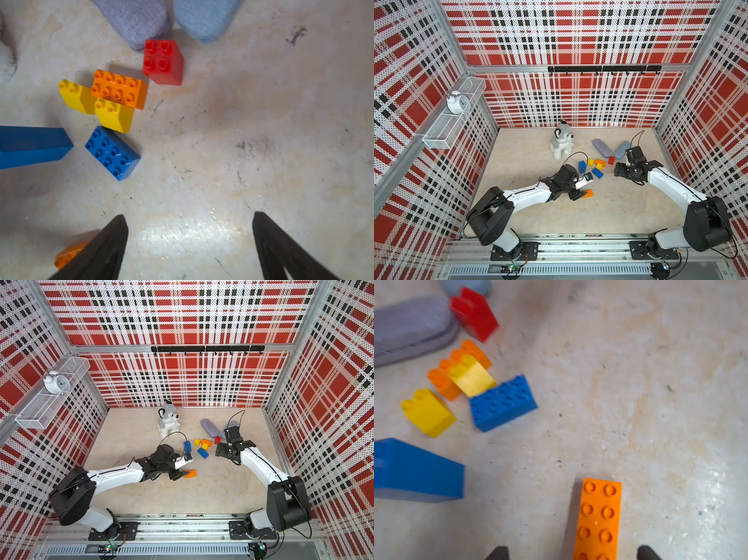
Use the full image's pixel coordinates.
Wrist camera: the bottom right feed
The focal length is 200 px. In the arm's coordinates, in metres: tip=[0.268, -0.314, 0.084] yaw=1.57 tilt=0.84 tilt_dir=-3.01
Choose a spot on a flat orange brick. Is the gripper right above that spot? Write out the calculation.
Flat orange brick: pixel (597, 527)
Going straight down, the gripper lands at: (581, 545)
Error right in the image ≈ 0.012 m
Error up in the image ≈ 0.011 m
Image right, in the arm's axes = (cos(yaw), sin(yaw)) = (cos(1.57), sin(1.57)) = (0.001, 1.000)
Image up, in the arm's axes = (-sin(yaw), cos(yaw)) = (-1.000, 0.001)
Move = error right · image right + error up · image up = 0.012 · (0.001, 1.000) + 0.011 · (-1.000, 0.001) = (-0.011, 0.012) m
Goal = tip + move = (0.268, -0.314) + (-0.011, 0.012) = (0.257, -0.302) m
Length of the move = √((-0.011)² + 0.012²) = 0.016 m
Lined up (within 0.02 m)? 0.016 < 0.02, so yes
